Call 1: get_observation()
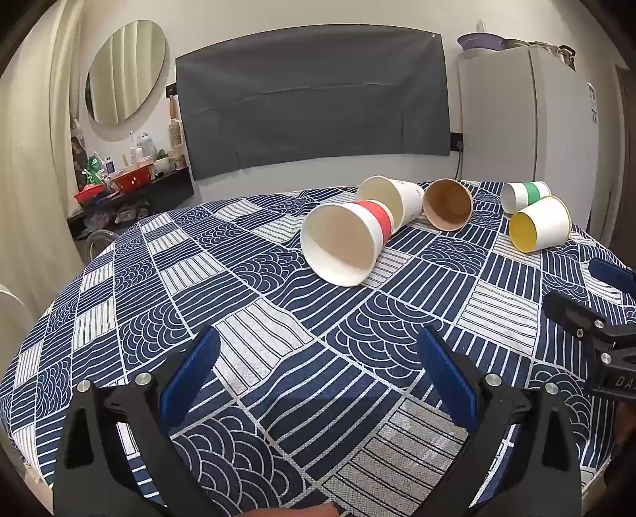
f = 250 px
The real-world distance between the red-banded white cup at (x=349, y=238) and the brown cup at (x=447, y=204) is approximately 21.6 cm.
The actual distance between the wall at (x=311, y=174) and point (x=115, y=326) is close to 91.4 cm.
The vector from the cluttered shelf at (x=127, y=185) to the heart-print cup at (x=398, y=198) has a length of 87.8 cm.
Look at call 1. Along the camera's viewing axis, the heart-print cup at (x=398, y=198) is 26.6 cm out.
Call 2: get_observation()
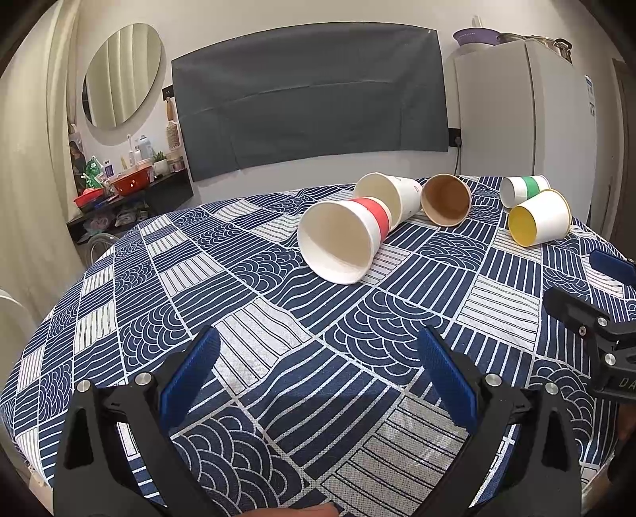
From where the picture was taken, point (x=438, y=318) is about 17.0 cm away.
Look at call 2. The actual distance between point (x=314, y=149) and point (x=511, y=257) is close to 85.8 cm.
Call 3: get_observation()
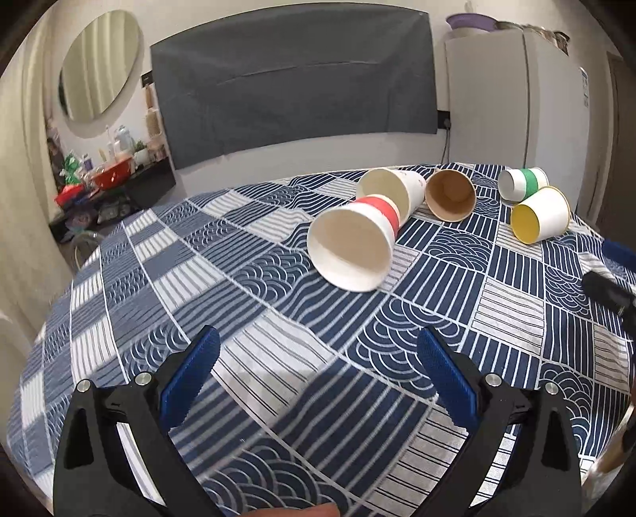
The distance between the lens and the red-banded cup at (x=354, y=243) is 19.9 cm.
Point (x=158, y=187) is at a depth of 78.9 cm.
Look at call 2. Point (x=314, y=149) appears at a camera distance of 91.7 cm.
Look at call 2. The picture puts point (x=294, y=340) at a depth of 17.1 cm.
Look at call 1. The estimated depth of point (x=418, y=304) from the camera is 19.1 cm.
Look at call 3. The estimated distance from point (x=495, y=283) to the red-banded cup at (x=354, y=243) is 14.9 cm.
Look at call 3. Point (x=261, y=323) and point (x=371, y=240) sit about 11.2 cm from each other.
